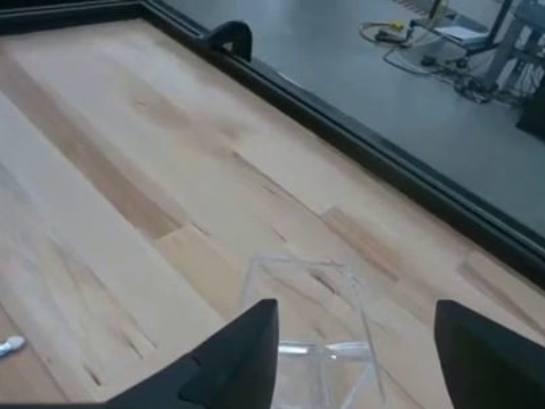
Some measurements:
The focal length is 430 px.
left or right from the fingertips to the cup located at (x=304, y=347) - left
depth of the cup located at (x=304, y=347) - 28 cm
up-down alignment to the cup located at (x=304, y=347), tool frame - 11 cm down
